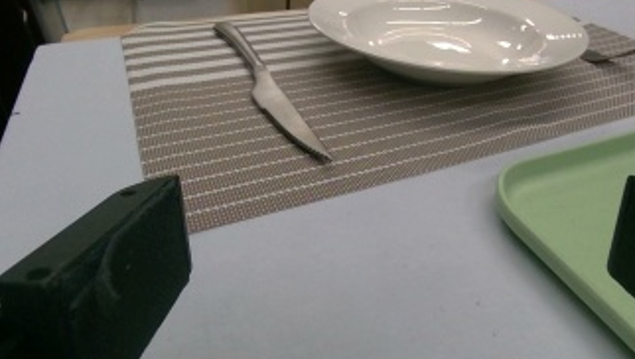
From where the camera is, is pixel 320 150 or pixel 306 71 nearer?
pixel 320 150

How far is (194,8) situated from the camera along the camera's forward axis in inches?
105.42

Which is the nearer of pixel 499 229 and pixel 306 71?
pixel 499 229

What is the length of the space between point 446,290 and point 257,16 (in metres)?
0.356

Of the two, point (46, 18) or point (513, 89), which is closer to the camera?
point (513, 89)

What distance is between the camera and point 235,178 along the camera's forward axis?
0.222 meters

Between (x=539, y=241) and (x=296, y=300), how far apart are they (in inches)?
3.91

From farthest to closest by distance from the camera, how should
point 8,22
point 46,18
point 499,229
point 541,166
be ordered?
point 46,18
point 8,22
point 541,166
point 499,229

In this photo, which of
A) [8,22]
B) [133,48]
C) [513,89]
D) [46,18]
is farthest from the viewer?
[46,18]

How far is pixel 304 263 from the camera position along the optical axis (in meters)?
0.177

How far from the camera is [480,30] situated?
36.9cm

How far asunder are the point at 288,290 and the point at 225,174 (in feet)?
0.271

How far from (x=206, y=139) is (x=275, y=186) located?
6.0 centimetres

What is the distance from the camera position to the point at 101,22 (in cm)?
248.4

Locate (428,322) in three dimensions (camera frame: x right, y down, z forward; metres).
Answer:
(0.041, 0.053, 0.154)

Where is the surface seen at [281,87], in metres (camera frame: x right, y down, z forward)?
(-0.025, -0.064, 0.304)

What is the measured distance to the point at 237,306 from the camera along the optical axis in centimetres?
16.1

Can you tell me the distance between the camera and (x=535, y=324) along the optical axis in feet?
0.497

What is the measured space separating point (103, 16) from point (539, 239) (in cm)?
289.7

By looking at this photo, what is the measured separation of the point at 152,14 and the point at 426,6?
257.1 cm

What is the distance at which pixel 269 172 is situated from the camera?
22.6 cm

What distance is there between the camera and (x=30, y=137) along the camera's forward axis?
0.255 metres

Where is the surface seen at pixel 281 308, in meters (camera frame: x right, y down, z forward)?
(-0.013, 0.048, 0.160)
